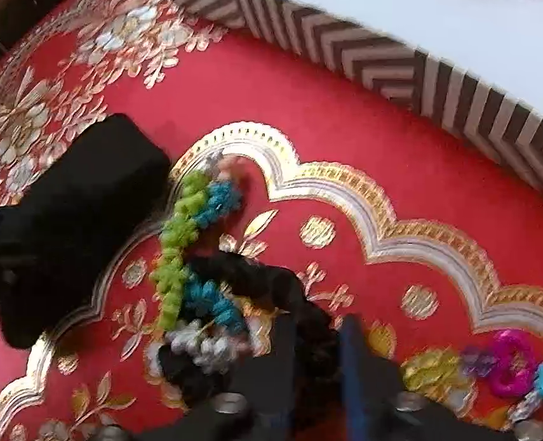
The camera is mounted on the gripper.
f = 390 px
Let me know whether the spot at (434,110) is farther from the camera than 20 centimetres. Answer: no
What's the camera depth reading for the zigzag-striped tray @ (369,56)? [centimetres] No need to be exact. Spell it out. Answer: fourteen centimetres
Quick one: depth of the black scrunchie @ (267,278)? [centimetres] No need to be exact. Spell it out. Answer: thirteen centimetres
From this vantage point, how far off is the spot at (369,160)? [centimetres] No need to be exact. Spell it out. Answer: fifteen centimetres
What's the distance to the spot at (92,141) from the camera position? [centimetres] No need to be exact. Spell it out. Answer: sixteen centimetres
